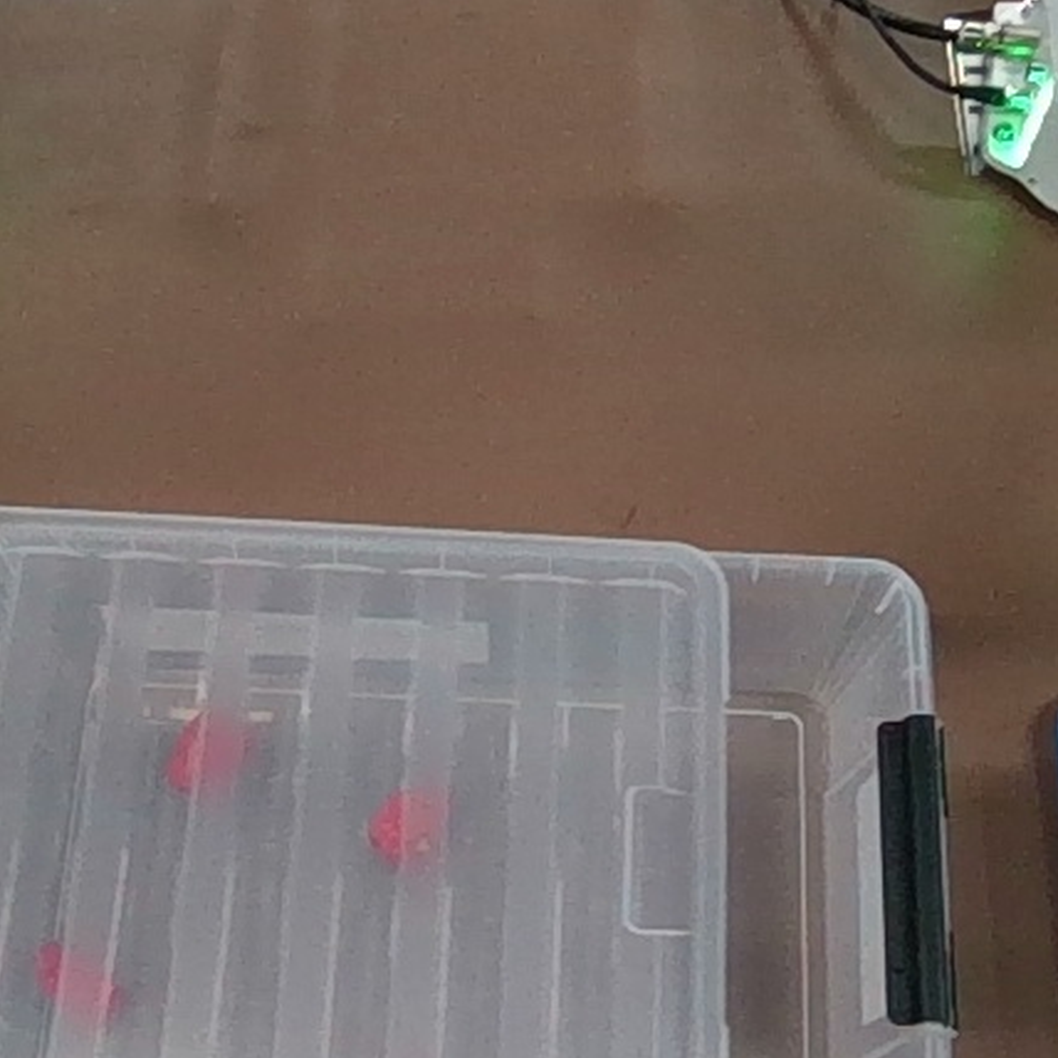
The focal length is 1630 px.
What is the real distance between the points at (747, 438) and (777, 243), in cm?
18.2
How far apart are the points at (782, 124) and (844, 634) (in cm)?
45.9
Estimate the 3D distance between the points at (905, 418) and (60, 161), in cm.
70.8
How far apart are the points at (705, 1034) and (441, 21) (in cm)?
90.1
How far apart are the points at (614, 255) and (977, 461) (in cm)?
32.3
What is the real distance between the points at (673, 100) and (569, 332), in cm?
24.0
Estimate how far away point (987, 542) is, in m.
1.19
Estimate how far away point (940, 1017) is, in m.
0.89
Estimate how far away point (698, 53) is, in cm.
135.7
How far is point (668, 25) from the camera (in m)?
1.36
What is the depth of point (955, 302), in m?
1.26
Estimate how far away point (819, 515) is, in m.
1.21
